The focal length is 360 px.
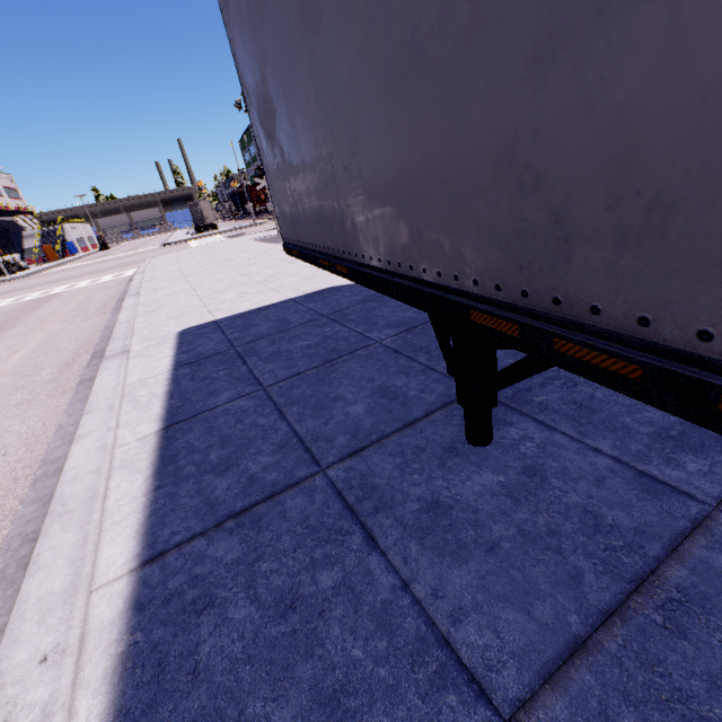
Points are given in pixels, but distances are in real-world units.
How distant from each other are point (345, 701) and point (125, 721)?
0.77m

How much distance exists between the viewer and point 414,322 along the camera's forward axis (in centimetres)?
410

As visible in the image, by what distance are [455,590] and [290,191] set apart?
3.37m

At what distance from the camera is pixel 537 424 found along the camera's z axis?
220 centimetres

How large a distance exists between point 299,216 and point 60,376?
487 centimetres

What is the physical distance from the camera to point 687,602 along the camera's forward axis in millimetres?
1250

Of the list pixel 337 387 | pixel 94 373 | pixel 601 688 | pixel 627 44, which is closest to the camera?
pixel 627 44

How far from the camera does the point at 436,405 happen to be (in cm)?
257

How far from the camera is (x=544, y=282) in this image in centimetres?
107

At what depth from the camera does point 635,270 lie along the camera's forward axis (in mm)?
827

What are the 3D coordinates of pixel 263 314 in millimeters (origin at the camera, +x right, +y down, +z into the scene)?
(-1510, -724, 5586)

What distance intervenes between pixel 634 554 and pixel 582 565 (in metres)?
0.21

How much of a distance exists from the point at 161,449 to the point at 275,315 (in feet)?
9.86

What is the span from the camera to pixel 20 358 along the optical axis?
6996 millimetres

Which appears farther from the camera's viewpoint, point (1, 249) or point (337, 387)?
point (1, 249)

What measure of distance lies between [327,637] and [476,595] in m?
0.59

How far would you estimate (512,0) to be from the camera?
2.90 ft

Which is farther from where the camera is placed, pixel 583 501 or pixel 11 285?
pixel 11 285

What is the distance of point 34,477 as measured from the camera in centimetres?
319

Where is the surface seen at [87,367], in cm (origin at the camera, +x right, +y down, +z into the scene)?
(-416, 9, 548)

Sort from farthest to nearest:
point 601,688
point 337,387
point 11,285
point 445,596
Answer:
point 11,285 > point 337,387 > point 445,596 > point 601,688

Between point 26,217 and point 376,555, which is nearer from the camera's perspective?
point 376,555

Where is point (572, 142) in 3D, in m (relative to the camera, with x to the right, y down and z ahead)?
(0.51, -0.52, 0.86)
